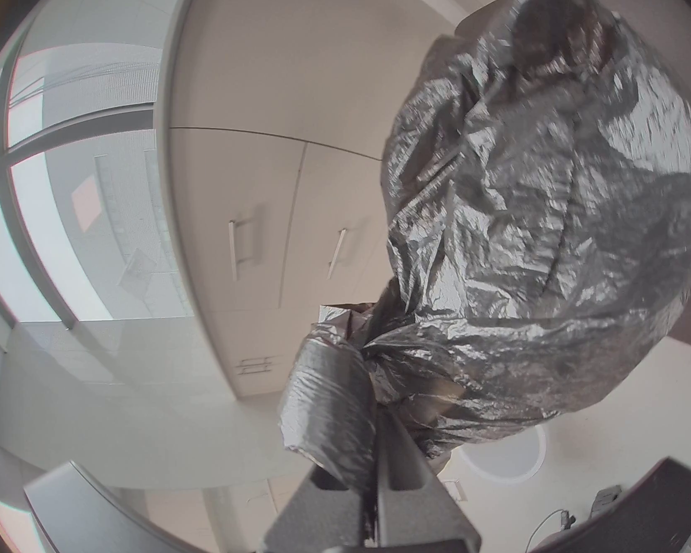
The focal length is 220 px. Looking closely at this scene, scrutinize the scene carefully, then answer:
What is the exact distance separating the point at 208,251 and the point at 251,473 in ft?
3.414

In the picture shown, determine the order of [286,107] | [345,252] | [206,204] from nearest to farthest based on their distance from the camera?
1. [286,107]
2. [206,204]
3. [345,252]

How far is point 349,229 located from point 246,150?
0.268m

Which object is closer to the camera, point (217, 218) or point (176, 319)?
point (217, 218)

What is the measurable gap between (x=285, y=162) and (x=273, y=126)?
6.3 centimetres

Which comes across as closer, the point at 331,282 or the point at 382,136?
the point at 382,136

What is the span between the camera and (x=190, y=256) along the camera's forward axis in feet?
1.319

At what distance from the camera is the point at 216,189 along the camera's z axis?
0.334 meters

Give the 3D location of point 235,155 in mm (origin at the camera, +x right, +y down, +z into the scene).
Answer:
(-178, -194, 305)

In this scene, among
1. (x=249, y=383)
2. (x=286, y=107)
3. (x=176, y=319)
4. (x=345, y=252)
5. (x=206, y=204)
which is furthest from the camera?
(x=176, y=319)

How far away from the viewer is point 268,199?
0.381 meters

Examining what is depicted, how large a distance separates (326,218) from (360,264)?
18.4 cm

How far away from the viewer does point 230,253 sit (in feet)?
1.424

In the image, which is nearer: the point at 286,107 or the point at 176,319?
the point at 286,107

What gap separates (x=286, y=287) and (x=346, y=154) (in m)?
0.356

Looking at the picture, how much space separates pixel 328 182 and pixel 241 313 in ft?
1.426

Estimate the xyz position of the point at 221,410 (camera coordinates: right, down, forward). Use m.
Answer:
(-0.667, 0.682, 0.918)

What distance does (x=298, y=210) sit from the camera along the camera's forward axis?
1.378ft

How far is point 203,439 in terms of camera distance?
77.6 centimetres

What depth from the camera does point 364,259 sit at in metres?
0.584

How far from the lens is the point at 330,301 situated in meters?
0.678

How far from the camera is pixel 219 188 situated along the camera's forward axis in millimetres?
333

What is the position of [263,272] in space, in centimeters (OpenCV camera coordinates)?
(-19.8, -1.1, 50.5)
